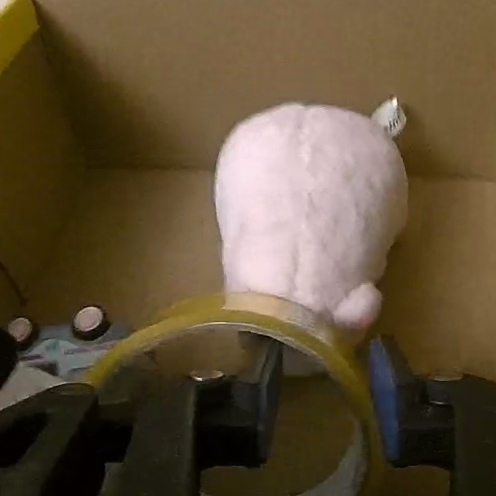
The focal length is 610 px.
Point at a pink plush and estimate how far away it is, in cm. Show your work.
Pixel: (308, 182)
Edges: (215, 181), (397, 234)
Size in the image = √((397 - 215)² + (234 - 181)²) = 190 px
Actual size ≈ 7.3 cm
Depth = focal length × actual size / size in the image = 610 × 7.3 / 190 = 23.4 cm
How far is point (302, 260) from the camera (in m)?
0.20
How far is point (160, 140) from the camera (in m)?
0.31
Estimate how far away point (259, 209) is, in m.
0.21
